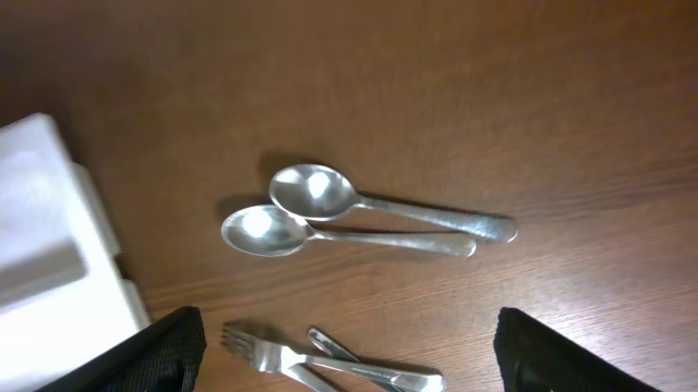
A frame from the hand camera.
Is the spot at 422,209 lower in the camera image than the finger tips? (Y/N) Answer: N.
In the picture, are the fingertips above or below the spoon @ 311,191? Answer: Below.
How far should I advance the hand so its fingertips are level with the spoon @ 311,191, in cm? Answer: 17.8 centimetres.
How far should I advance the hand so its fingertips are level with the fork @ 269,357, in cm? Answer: 14.1 centimetres.
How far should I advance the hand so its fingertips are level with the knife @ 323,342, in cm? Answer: 14.4 centimetres.
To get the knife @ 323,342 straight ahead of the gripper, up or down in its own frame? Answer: Down.
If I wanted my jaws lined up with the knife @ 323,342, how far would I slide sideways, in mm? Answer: Left by 20 millimetres.
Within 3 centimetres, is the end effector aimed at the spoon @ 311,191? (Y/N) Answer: N.
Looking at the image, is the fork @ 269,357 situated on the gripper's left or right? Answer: Left.
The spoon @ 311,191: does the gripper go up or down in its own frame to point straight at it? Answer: Down.
